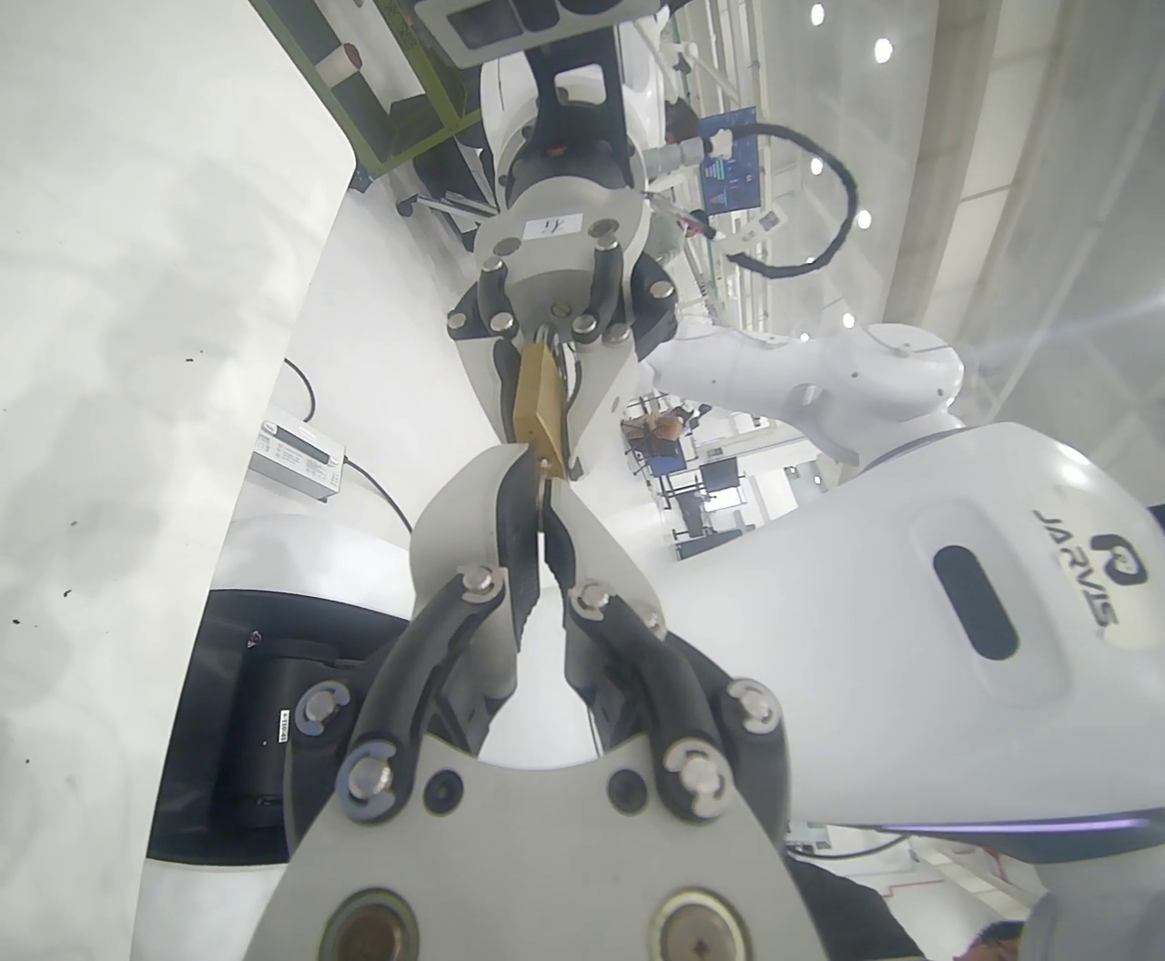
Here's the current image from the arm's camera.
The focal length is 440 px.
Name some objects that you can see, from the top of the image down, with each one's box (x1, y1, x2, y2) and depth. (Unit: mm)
1. green metal frame: [250, 0, 481, 178], 1431 mm
2. white power adapter box: [249, 405, 345, 501], 927 mm
3. computer monitor: [700, 457, 740, 493], 5424 mm

